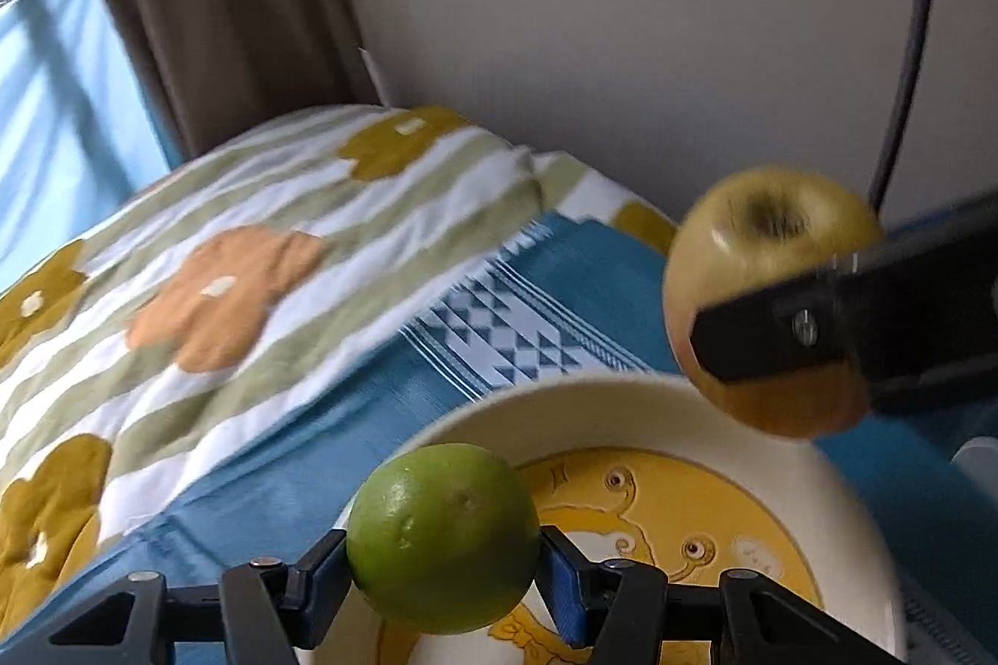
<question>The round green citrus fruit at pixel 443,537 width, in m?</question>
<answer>0.045 metres</answer>
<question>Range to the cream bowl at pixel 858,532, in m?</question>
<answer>0.154 metres</answer>
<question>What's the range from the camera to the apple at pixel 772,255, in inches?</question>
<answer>4.1 inches</answer>
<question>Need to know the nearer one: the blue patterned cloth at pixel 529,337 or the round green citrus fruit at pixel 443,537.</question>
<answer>The round green citrus fruit</answer>
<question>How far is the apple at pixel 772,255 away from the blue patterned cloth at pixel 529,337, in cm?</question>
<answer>17.5 centimetres</answer>
